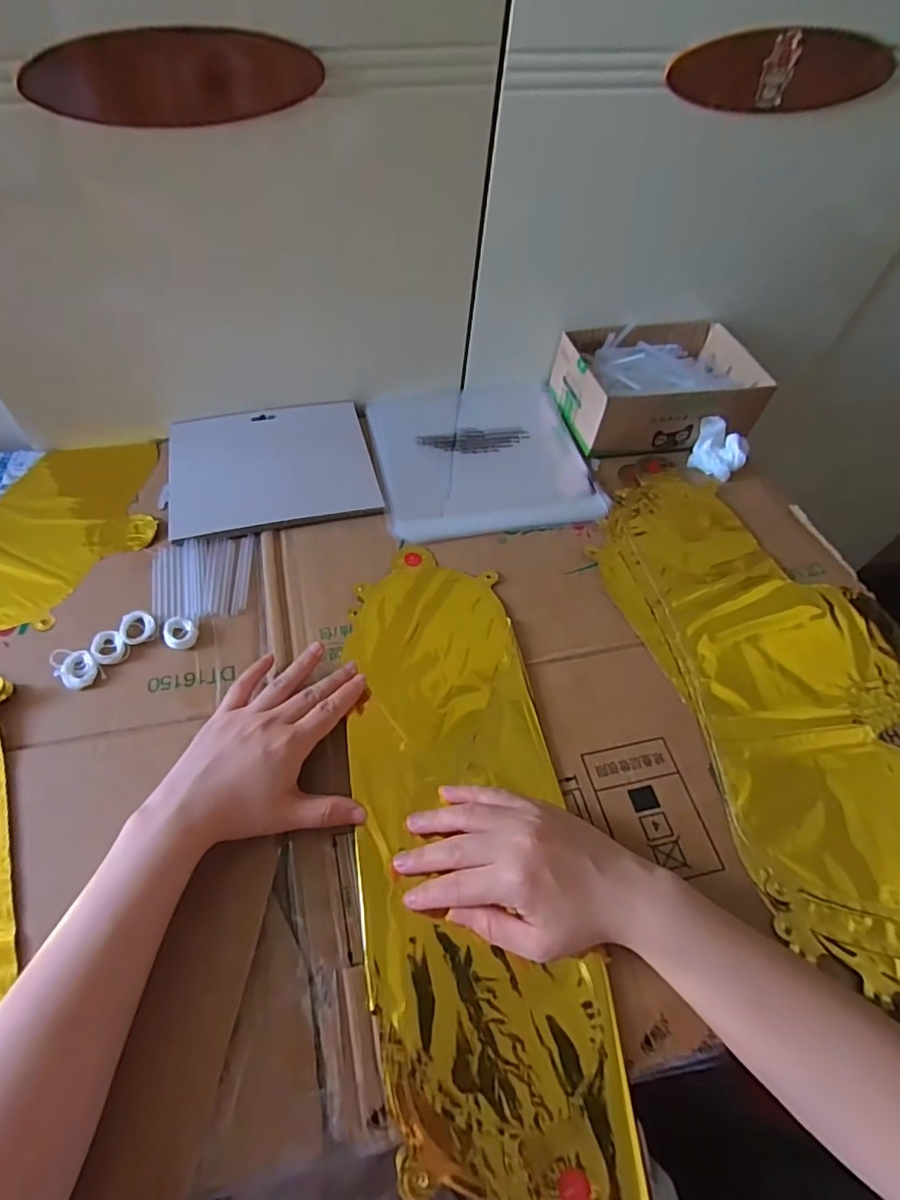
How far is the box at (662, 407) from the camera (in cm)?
59.8
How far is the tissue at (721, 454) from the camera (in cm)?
55.7
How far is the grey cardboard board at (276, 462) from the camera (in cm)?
53.8
